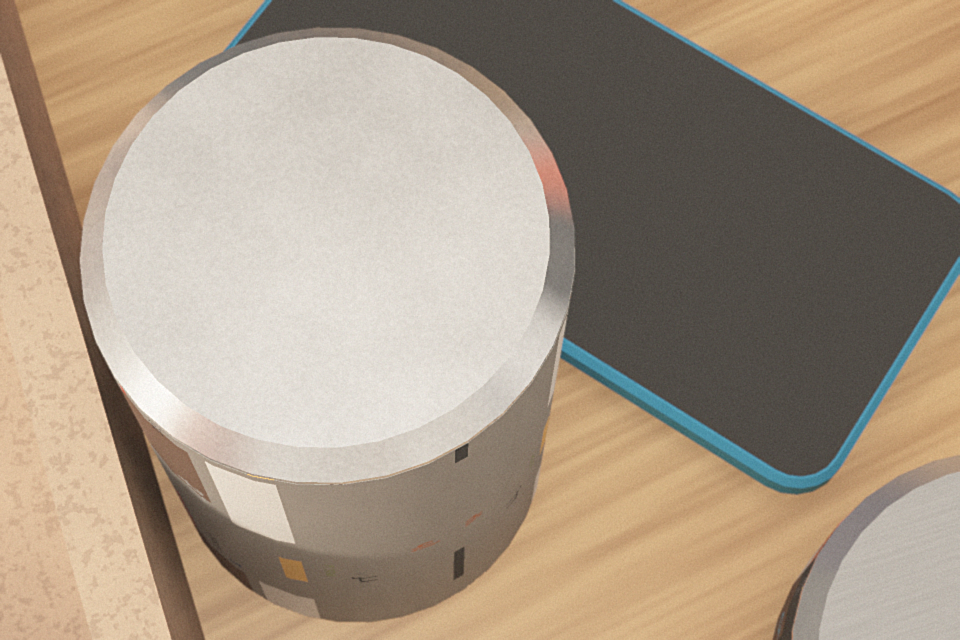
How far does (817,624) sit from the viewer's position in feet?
1.058

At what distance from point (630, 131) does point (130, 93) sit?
0.361 feet

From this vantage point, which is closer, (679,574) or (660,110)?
(679,574)

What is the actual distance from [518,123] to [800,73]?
0.476ft

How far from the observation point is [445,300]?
0.262 metres

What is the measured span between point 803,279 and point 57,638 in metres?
0.167

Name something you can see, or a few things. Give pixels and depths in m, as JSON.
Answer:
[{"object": "can", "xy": [337, 313], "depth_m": 0.261}]

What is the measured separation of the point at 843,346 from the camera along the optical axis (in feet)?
1.212

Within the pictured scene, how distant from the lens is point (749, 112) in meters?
0.388

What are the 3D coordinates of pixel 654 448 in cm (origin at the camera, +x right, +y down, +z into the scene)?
(3.6, 2.6, 37.0)

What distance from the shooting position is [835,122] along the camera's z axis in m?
0.397

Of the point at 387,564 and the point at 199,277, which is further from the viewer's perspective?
the point at 387,564

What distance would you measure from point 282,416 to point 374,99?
52mm

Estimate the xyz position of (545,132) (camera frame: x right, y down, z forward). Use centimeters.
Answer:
(1.4, -4.0, 38.6)

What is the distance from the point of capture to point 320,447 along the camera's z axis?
254 millimetres

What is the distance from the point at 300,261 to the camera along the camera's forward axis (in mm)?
264

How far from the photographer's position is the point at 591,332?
37.0 centimetres
